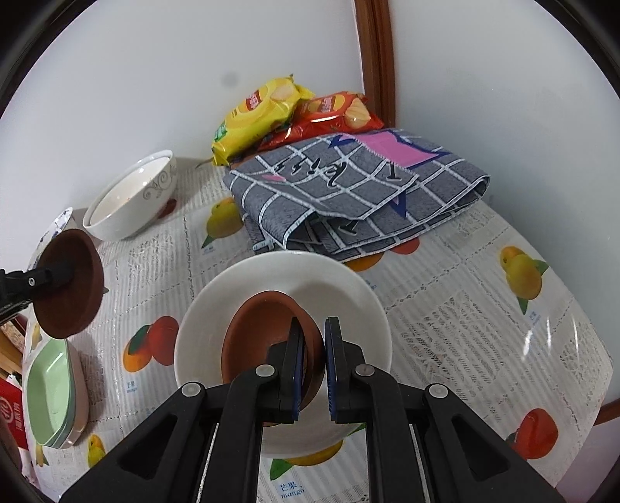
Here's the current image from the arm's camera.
Guess how far the white plate at (349, 294) is from the lens. 13.8 cm
I want to know how far the spot at pixel (176, 231) is from the camera. 27.4 cm
Is the spot at pixel (471, 363) set back farther from the camera than the spot at pixel (233, 77)? no
What's the distance to the spot at pixel (302, 353) from the camera position? 9.1 cm
Distance of the spot at pixel (144, 383) from the lens? 15.8 cm
How long would a straight line from the white plate at (349, 294) to the spot at pixel (181, 127) be? 44.0 cm
Guess how far the spot at pixel (302, 95) is from the lens. 27.4 cm
